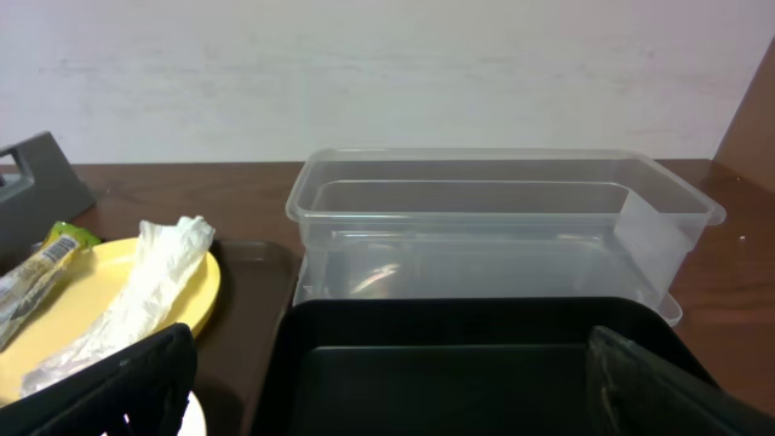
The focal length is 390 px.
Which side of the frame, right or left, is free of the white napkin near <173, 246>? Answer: right
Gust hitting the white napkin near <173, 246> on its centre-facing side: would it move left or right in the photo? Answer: left
